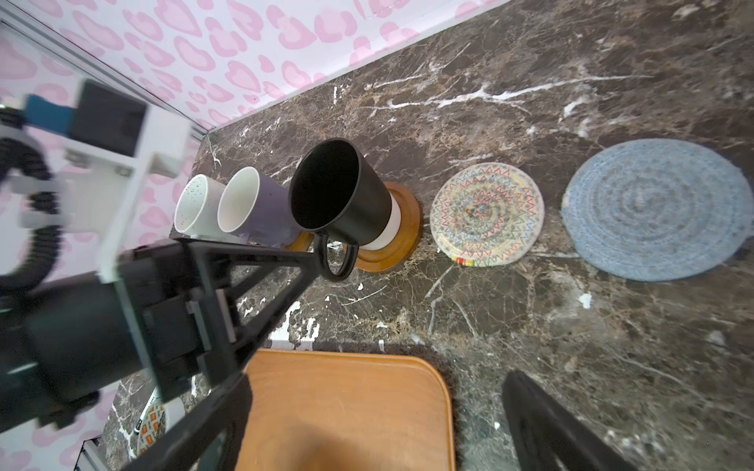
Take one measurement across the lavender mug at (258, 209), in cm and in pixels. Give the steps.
Physical size ≈ 12.1 cm
Edge pixels: (223, 191), (301, 231)
Size in pixels = √((301 - 223)² + (231 - 191)²) = 88 px
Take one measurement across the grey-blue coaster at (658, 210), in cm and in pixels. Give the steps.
Physical size ≈ 10.7 cm
Edge pixels: (657, 139), (657, 280)
Size in pixels = 280 - 139 = 141 px
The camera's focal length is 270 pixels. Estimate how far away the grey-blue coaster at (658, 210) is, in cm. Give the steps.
Depth = focal length × physical size / size in pixels = 270 × 10.7 / 141 = 20.5 cm
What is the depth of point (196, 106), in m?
0.68
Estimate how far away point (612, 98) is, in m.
0.24
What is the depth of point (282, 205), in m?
0.36
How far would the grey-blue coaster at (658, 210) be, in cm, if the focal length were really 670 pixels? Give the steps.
Depth = focal length × physical size / size in pixels = 670 × 10.7 / 141 = 50.8 cm
